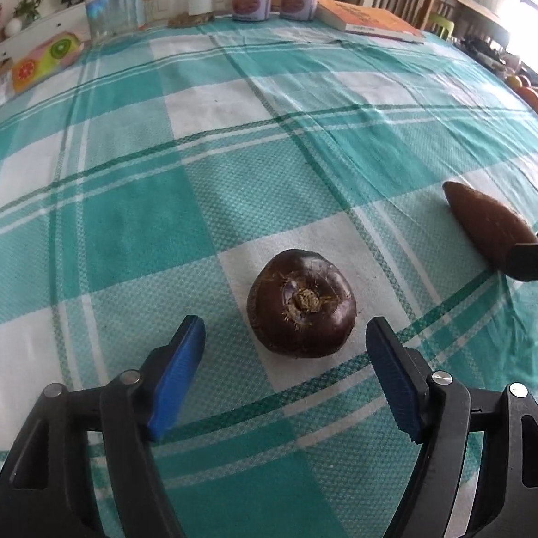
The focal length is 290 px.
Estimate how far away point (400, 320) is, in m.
0.14
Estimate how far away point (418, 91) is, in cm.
27.9
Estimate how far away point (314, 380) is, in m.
0.12
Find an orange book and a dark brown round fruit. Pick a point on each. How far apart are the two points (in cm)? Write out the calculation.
Orange book: at (342, 15), depth ≈ 36.2 cm
Dark brown round fruit: at (301, 308), depth ≈ 10.8 cm
Offset across the image ≈ 42.5 cm
Depth offset = 36.2 − 10.8 = 25.4 cm
Distance = √(offset across the image² + depth offset²) = √(42.5² + 25.4²) = 49.5 cm
